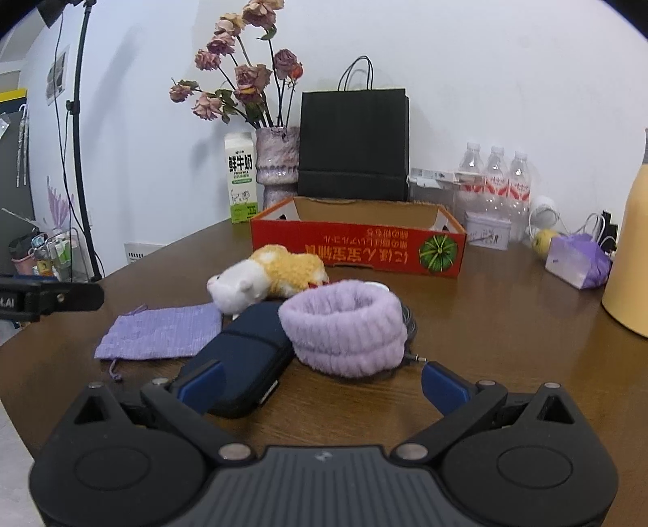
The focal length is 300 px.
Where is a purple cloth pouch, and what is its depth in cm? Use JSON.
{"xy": [161, 333], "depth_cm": 28.8}
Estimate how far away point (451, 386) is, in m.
0.10
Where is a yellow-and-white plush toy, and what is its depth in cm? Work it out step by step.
Location: (267, 276)
Endpoints: (211, 296), (318, 256)
Size in pixels = √((318 − 211)² + (296 − 256)²) = 114 px
True size ≈ 13.0 cm
Distance = focal length × true size / size in pixels = 300 × 13.0 / 114 = 34.2 cm
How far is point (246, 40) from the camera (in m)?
0.64
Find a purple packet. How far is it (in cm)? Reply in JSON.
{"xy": [577, 262], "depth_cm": 38.9}
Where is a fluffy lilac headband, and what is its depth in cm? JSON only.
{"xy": [344, 326], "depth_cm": 20.1}
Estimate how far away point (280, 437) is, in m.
0.19
